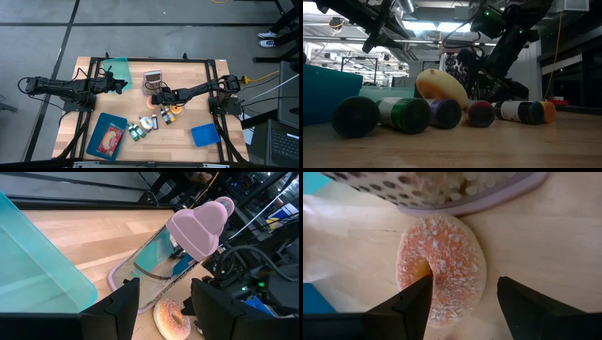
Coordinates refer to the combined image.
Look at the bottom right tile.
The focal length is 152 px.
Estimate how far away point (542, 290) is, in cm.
10.8
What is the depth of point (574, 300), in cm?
9.9
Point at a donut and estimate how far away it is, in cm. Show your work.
Location: (442, 269)
Edge pixels: (410, 228), (473, 308)
Span in the image = √((473 - 410)² + (308 - 228)²) = 102 px
Real span ≈ 8.2 cm
Distance from the camera = focal length × real span / span in the image = 152 × 8.2 / 102 = 12.2 cm
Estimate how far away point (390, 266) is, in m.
0.186
